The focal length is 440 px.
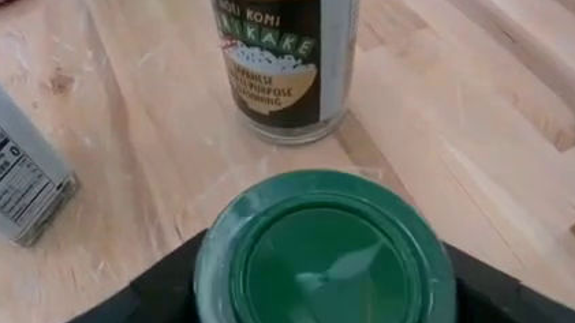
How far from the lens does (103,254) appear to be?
0.19 meters

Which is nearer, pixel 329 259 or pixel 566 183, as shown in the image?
pixel 329 259

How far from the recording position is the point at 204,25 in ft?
0.89

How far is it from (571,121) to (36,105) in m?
0.28

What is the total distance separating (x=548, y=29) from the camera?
0.26 m

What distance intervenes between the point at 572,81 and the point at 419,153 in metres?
0.09

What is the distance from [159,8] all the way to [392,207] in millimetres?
251

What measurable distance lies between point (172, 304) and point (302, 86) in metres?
0.13

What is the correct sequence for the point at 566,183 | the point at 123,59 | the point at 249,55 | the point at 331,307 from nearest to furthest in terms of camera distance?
the point at 331,307 → the point at 249,55 → the point at 566,183 → the point at 123,59

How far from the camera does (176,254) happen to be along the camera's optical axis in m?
0.09

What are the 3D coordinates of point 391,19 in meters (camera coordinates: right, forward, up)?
(0.061, 0.267, 0.083)

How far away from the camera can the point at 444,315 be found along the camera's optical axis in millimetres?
69

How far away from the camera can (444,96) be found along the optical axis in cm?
23.4

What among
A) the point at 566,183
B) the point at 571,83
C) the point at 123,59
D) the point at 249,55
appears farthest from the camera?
the point at 123,59

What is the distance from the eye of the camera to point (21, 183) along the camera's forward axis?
0.18 m

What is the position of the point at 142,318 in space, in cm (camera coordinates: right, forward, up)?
(-2.1, 6.2, -2.3)

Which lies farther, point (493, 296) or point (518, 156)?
point (518, 156)

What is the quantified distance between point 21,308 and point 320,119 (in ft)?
0.51

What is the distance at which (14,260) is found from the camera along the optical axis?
0.19 meters

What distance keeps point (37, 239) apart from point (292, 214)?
171 mm

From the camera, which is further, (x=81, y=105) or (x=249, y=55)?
(x=81, y=105)

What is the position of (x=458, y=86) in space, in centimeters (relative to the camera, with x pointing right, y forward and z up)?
(8.9, 23.6, 3.9)

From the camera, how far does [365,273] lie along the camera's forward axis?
0.235 ft
